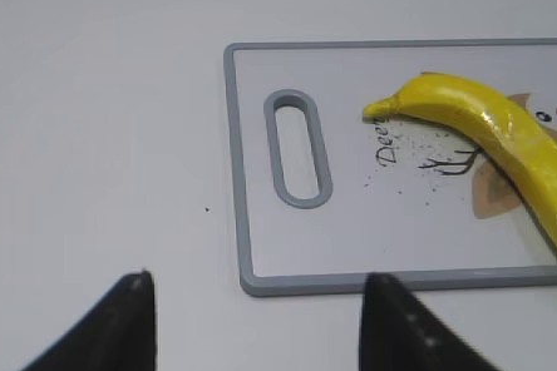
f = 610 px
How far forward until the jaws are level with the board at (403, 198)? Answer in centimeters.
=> 27.8 centimeters
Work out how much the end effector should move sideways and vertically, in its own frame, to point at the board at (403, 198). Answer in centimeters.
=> right 10.2 centimeters, down 10.0 centimeters
